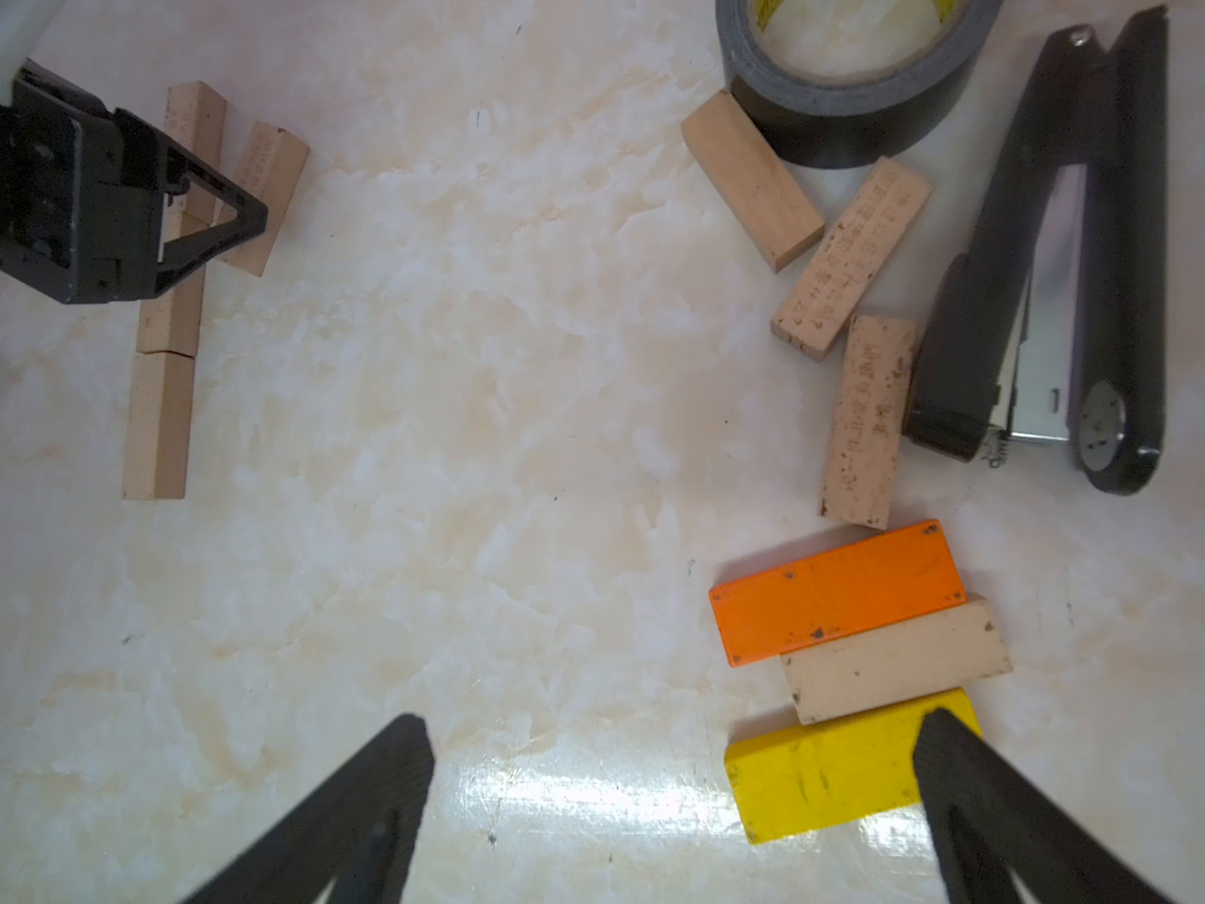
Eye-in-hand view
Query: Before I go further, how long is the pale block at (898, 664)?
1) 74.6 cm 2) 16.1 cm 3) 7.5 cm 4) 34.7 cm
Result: 3
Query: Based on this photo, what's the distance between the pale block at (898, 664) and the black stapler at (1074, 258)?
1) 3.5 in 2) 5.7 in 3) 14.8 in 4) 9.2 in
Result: 2
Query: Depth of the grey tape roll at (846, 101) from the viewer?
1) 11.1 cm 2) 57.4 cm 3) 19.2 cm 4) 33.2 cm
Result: 3
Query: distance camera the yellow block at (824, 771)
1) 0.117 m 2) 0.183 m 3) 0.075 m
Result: 2
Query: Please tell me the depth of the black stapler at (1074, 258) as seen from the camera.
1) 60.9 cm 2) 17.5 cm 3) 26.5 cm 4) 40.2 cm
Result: 2
